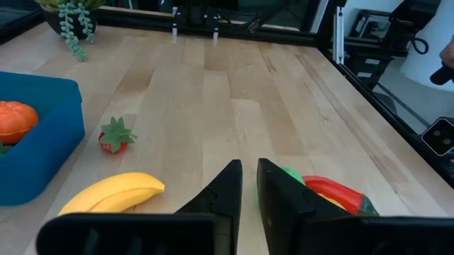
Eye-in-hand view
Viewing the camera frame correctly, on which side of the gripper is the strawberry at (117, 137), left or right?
left

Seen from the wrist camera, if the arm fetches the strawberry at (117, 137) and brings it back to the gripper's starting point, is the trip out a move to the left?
yes

